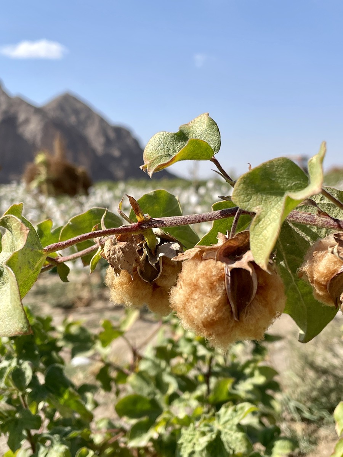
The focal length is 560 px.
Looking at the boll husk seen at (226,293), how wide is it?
Around 44 mm across.

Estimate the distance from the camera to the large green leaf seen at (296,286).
Around 263 mm.

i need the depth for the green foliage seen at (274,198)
Its depth is about 203 mm.

